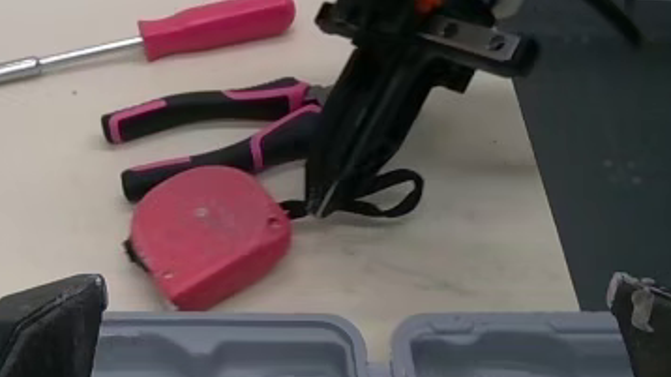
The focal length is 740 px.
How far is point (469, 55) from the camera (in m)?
0.264
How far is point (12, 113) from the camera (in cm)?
36.1
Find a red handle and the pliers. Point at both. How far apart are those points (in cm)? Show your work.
Red handle: pixel (253, 17), depth: about 40.0 cm
Pliers: pixel (287, 102), depth: about 35.4 cm
Offset across the image: about 5.7 cm
Depth offset = 40.0 - 35.4 = 4.6 cm
Straight-line distance = sqrt(offset across the image^2 + depth offset^2) = sqrt(5.7^2 + 4.6^2) = 7.3 cm
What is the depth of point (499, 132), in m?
0.363
